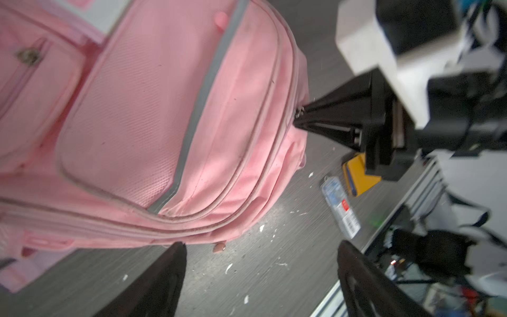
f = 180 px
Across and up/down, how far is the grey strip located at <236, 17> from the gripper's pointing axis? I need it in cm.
left 1.9 cm, up 12.0 cm
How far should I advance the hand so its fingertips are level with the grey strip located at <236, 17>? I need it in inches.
5.7 in
